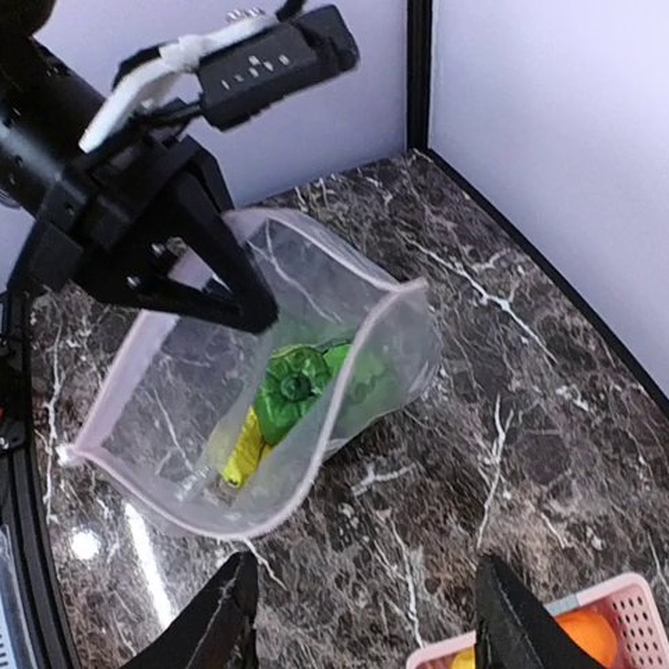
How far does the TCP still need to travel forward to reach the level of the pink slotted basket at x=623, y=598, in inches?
5.5

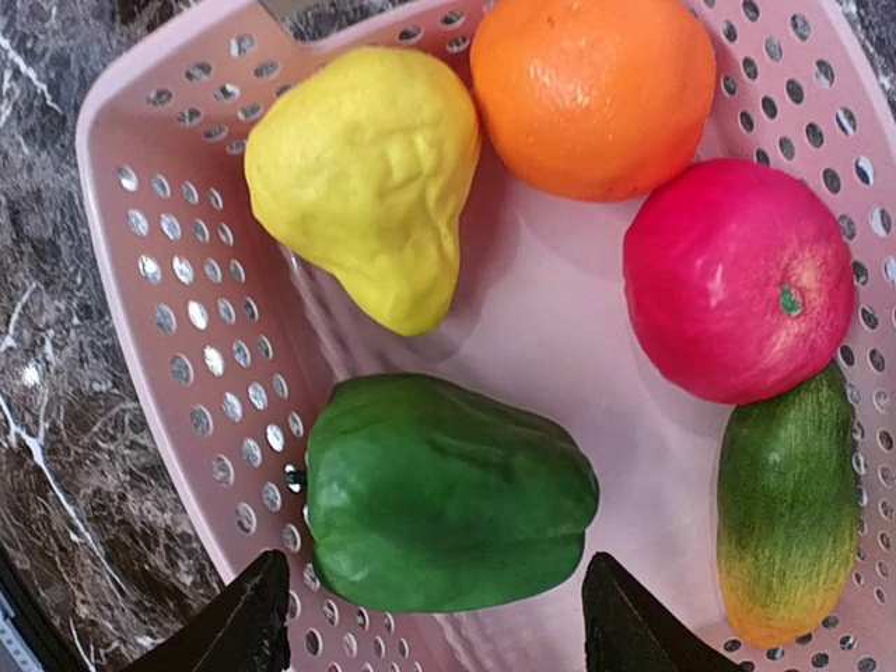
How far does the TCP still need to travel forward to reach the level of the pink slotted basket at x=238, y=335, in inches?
2.9

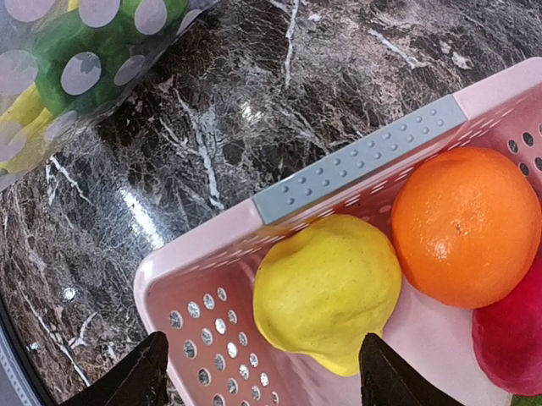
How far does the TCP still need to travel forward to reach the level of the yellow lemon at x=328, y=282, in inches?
0.8

